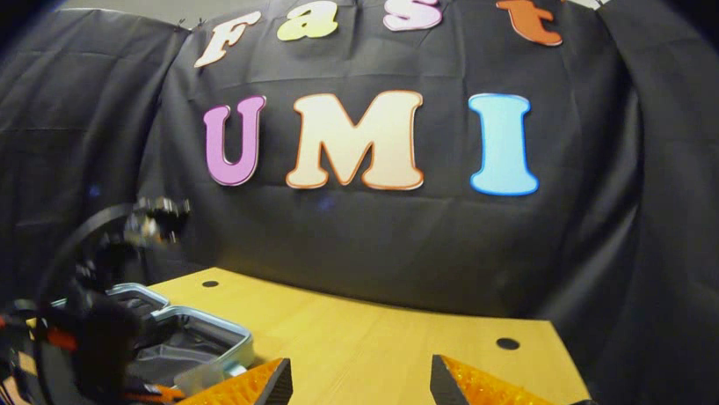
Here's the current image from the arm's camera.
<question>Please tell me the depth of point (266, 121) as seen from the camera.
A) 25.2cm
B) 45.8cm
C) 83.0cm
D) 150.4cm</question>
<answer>C)</answer>
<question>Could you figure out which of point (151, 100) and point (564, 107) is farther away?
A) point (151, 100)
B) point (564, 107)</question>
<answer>A)</answer>
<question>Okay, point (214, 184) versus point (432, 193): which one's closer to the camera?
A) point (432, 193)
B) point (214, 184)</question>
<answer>A)</answer>
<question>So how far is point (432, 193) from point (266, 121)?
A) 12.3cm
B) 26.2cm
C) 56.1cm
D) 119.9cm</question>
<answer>C)</answer>
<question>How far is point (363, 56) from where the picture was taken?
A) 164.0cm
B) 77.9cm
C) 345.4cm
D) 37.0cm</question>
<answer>B)</answer>
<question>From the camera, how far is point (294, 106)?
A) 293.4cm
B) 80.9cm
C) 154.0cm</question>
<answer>B)</answer>
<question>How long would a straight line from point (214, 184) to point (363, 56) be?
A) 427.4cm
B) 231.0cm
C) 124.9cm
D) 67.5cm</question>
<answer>D)</answer>
